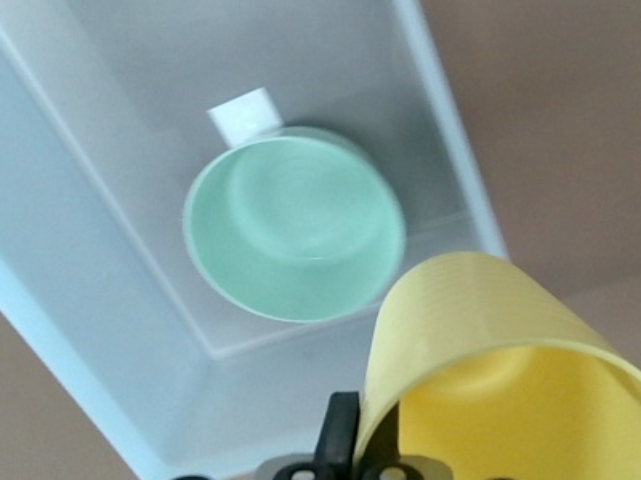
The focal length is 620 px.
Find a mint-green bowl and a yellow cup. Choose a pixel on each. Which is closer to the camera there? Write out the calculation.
Mint-green bowl: at (295, 226), depth ≈ 39.7 cm
Yellow cup: at (526, 428), depth ≈ 20.1 cm
Comparison: 20.1 < 39.7
Closer to the camera: yellow cup
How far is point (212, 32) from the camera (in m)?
0.338
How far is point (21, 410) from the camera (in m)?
0.470
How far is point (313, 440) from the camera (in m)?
0.357
